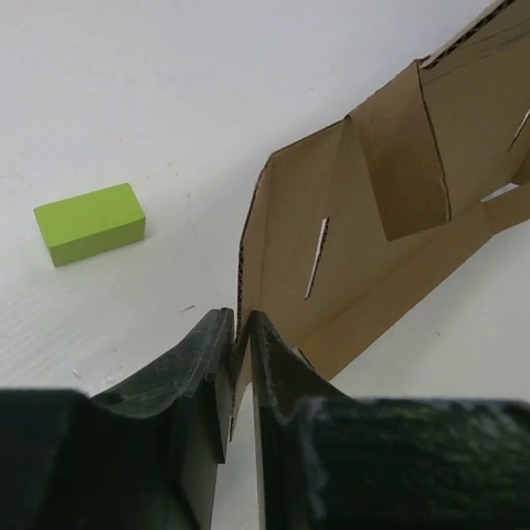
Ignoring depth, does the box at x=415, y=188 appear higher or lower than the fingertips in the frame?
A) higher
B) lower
A

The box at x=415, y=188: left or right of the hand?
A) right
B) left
A

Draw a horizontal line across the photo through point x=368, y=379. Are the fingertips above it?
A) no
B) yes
B

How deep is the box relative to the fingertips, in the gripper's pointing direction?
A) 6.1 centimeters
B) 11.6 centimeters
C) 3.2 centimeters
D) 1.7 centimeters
C

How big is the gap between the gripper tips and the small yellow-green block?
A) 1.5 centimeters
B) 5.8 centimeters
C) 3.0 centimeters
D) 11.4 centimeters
D

